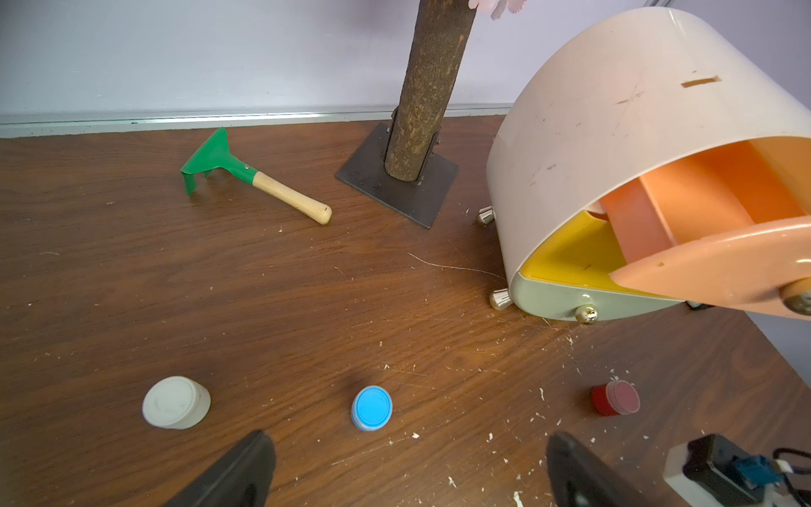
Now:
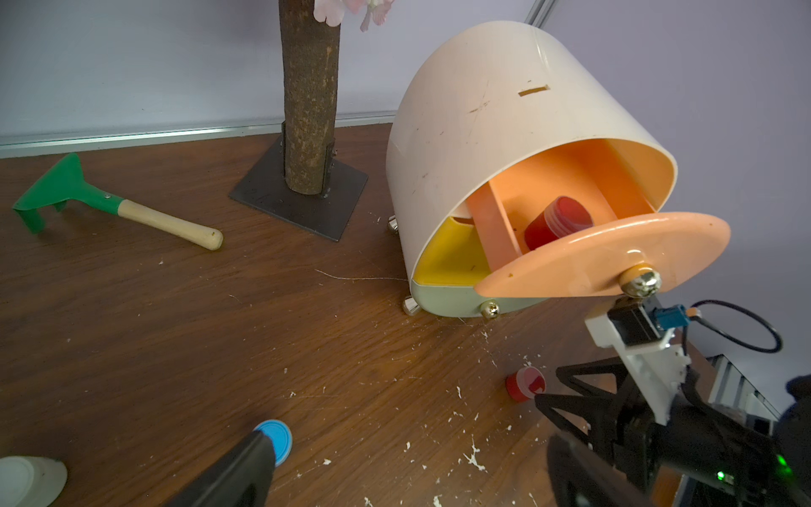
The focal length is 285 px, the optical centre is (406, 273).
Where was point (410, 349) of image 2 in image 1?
[495, 343]
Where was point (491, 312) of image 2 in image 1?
[587, 317]
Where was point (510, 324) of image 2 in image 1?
[597, 334]
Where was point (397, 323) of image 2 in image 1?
[483, 316]
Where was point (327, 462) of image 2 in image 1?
[415, 435]
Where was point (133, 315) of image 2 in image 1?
[259, 273]
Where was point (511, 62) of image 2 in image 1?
[671, 51]
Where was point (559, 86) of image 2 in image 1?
[731, 78]
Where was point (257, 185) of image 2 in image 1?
[359, 168]
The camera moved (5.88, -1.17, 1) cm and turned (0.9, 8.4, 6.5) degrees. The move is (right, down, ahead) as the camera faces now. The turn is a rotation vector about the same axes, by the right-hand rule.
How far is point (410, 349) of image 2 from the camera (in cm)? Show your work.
In image 1: (495, 343)
Lens distortion: small
Corrected for the turn = (495, 343) rotated by (-0.9, -8.4, -6.5) degrees = (458, 337)
Parallax in x = 458 − 410 = 48 px
Pixels from centre = 458 − 406 = 52 px
Depth = (focal length × move right − pixels from centre × move ahead) / parallax = (285 × 5.88 − 52 × 1) / 48 = (1675.8 − 52) / 48 = 1623.8 / 48 = 33.8 cm
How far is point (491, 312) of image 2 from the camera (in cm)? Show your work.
In image 1: (587, 317)
Lens distortion: small
Corrected for the turn = (587, 317) rotated by (-0.9, -8.4, -6.5) degrees = (537, 301)
Parallax in x = 537 − 491 = 46 px
Pixels from centre = 537 − 406 = 131 px
Depth = (focal length × move right − pixels from centre × move ahead) / parallax = (285 × 5.88 − 131 × 1) / 46 = (1675.8 − 131) / 46 = 1544.8 / 46 = 33.6 cm
